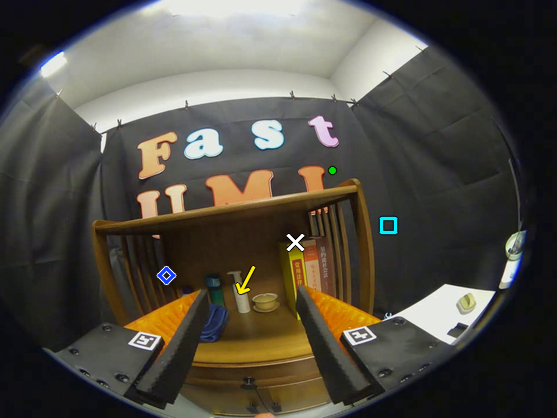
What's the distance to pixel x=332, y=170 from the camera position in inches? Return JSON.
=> {"answer_in": 46.5}
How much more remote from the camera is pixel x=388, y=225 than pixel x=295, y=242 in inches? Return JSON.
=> {"answer_in": 23.1}
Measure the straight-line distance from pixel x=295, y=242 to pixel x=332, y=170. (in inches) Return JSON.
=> {"answer_in": 32.3}
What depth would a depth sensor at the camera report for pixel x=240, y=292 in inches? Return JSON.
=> {"answer_in": 23.5}
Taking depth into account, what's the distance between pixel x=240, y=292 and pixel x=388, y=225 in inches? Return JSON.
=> {"answer_in": 40.6}
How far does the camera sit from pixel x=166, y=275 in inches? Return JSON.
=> {"answer_in": 22.6}
